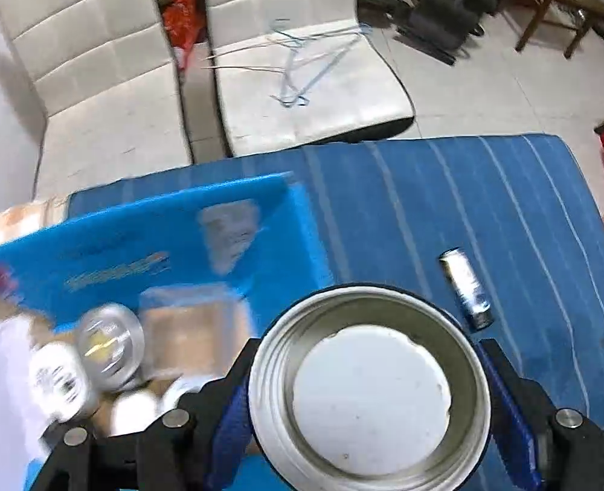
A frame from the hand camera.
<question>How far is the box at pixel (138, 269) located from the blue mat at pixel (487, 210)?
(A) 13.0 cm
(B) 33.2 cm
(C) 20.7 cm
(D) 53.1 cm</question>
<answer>B</answer>
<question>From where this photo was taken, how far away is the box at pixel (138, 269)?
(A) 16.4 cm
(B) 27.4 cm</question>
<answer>B</answer>
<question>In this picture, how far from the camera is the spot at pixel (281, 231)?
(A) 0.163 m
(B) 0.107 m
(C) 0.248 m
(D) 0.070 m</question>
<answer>C</answer>
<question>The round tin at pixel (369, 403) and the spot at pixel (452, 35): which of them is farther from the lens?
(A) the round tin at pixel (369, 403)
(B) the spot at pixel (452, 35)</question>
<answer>B</answer>
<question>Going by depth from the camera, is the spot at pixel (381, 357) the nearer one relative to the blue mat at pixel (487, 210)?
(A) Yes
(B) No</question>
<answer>A</answer>
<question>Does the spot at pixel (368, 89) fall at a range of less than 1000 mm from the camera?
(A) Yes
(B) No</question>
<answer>A</answer>
